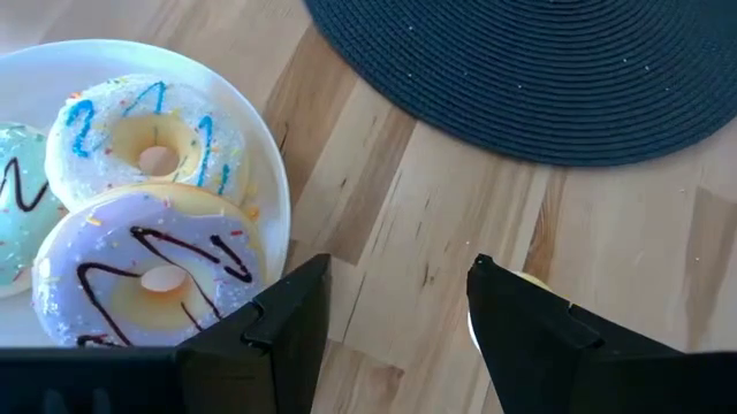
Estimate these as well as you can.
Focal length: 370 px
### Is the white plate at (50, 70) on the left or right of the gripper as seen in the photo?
left

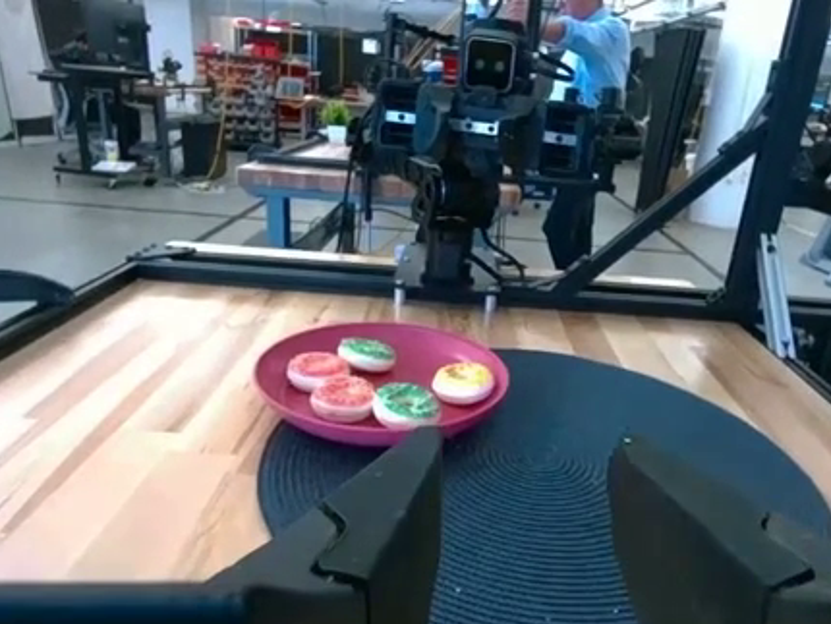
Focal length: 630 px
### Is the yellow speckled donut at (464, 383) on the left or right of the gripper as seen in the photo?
left

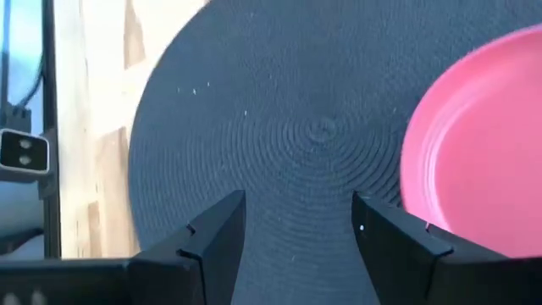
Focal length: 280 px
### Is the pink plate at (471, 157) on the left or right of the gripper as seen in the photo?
right

